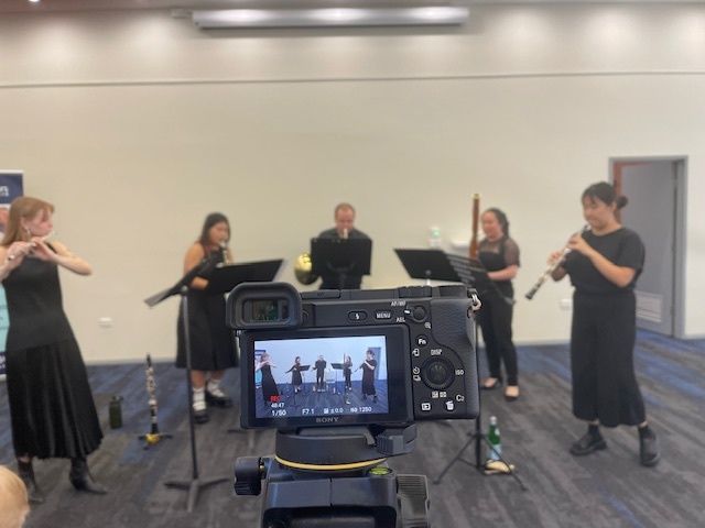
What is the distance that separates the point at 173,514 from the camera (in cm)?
275

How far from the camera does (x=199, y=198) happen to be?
18.8 ft

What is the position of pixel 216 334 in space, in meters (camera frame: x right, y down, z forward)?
(-0.97, 0.51, 4.04)

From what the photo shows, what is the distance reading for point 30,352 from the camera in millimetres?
2752

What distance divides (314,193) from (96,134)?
7.36 ft

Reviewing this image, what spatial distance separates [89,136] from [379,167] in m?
2.92

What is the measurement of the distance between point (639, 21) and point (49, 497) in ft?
21.5

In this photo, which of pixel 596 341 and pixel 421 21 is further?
pixel 421 21

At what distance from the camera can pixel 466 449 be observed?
3.37 m

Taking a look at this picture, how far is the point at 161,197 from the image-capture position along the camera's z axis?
572 centimetres

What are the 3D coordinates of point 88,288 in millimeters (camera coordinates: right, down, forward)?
(-2692, 253, 5754)

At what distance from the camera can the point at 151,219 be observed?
5.73m

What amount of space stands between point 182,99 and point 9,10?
183 centimetres

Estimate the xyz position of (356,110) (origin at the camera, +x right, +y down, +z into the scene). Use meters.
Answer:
(0.04, -1.57, 5.75)

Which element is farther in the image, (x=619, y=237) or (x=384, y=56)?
(x=384, y=56)

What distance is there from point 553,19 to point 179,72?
3.84 metres

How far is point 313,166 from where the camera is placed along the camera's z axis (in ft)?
19.0

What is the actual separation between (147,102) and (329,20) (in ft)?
6.54

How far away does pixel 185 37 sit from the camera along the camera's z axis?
562cm

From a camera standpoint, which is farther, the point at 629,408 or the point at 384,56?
the point at 384,56

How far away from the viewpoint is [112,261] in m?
5.73

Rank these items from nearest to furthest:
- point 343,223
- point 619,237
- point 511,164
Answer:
point 619,237, point 343,223, point 511,164

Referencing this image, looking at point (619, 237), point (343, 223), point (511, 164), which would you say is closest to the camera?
point (619, 237)
